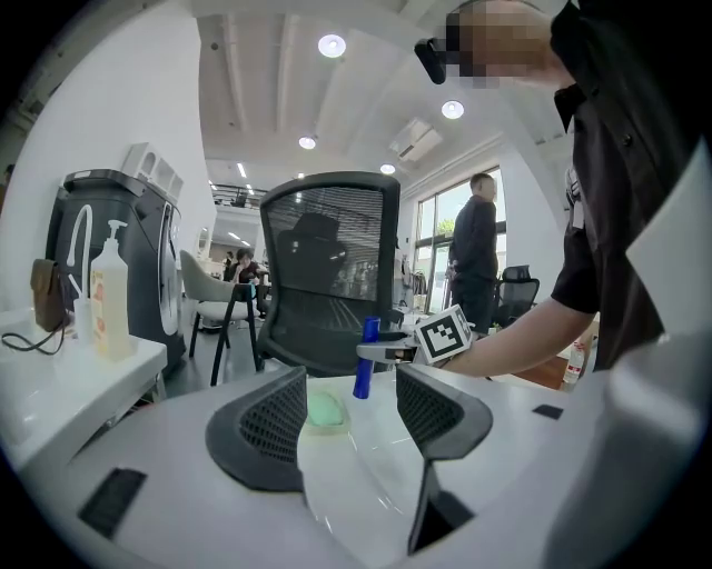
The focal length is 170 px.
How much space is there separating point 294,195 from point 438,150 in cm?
610.8

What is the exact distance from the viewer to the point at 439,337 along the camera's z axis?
0.742 feet

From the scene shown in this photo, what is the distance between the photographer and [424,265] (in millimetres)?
5658

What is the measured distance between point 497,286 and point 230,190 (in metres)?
7.699

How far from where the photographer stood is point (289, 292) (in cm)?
58.9

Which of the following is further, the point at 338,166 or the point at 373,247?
the point at 338,166

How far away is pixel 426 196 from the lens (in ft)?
18.356

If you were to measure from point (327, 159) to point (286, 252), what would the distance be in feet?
21.482

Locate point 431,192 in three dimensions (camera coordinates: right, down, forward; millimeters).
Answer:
(2840, -3343, 5269)

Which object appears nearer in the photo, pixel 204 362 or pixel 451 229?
pixel 204 362

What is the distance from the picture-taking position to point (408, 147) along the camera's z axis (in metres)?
3.711

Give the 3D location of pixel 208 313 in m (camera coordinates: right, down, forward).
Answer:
(-0.876, 0.174, 0.838)

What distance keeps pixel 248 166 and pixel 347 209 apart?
277.29 inches

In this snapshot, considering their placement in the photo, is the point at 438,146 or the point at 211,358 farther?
the point at 438,146

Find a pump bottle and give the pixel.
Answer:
(110, 295)

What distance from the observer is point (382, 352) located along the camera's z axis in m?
0.279

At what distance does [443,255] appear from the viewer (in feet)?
16.221

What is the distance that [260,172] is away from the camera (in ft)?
16.721
